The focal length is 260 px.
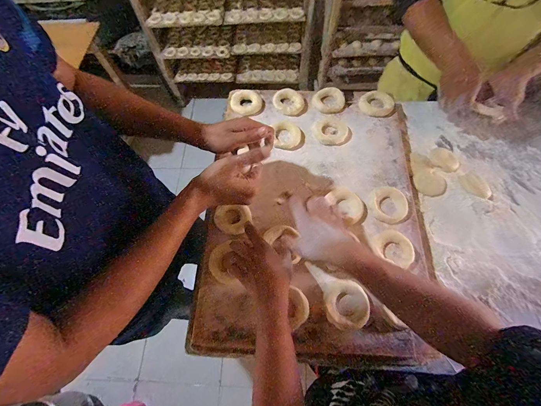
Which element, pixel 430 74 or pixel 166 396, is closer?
pixel 430 74

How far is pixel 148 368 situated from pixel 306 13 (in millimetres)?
1943

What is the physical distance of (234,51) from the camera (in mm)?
1549

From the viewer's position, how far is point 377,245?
0.514 m

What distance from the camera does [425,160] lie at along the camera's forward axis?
623mm

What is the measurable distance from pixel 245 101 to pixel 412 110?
44.3cm

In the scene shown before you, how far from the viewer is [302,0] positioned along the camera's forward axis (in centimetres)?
130.2

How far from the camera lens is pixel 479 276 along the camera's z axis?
52.3cm

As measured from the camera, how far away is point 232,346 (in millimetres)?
462

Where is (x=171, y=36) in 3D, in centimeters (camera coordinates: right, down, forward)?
(-57.0, -96.4, 151.4)

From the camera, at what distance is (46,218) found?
29.3 cm

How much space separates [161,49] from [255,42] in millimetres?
558

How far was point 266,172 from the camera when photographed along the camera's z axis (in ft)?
1.934

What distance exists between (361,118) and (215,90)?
1491mm

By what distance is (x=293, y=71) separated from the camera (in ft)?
5.496

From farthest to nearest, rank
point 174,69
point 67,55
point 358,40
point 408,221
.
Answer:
point 174,69
point 358,40
point 67,55
point 408,221

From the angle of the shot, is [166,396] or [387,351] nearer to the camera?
[387,351]

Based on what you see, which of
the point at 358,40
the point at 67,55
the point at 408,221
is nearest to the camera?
the point at 408,221

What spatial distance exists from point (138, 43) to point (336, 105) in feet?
5.107

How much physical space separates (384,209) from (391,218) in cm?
2.2

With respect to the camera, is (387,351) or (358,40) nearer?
(387,351)

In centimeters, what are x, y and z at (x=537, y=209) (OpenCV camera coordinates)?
(59.0, 1.3, 58.2)

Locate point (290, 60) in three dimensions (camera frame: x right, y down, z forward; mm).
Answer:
(123, -875, 1614)
